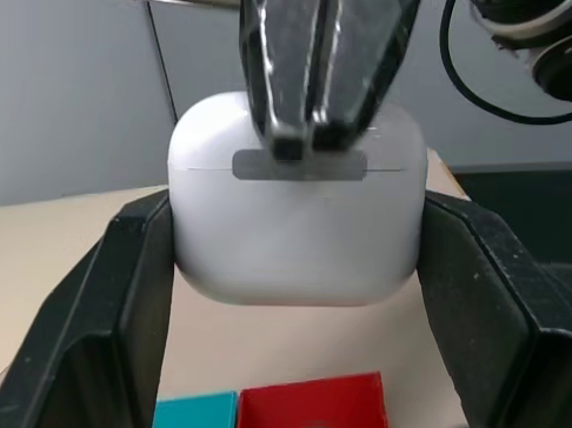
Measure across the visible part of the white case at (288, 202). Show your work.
Actual size ≈ 4.7 cm
Endpoints: (169, 192), (421, 214)
Size in pixels = sqrt((421 - 169)^2 + (214 - 192)^2) = 253 px
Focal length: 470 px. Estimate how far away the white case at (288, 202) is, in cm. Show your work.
Depth = focal length * actual size / size in pixels = 470 * 4.7 / 253 = 8.7 cm
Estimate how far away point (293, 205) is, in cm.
8.6
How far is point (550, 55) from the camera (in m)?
0.24
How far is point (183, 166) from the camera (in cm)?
8.7
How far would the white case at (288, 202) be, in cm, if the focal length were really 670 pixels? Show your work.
Depth = focal length * actual size / size in pixels = 670 * 4.7 / 253 = 12.4 cm
